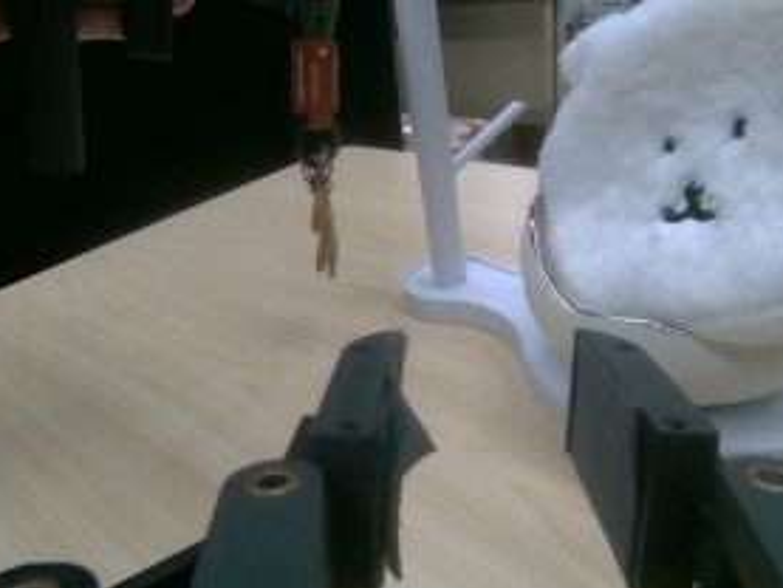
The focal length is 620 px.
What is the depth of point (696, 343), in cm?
20.4
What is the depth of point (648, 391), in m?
0.08
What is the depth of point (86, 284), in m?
0.45
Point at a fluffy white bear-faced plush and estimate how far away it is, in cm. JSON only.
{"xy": [758, 142], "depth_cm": 19.4}
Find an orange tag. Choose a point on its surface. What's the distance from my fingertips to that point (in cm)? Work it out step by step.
Where the fingertips would meet: at (480, 374), depth ≈ 11.2 cm
Orange tag: at (315, 52), depth ≈ 28.4 cm
Forward = object depth - fingertip depth = 28.4 - 11.2 = 17.2 cm
Right of the fingertips ≈ -6.3 cm
Down from the fingertips ≈ -13.9 cm
Straight-line distance = √(forward² + right² + down²) = √(17.2² + (-6.3)² + (-13.9)²) = 23.0 cm
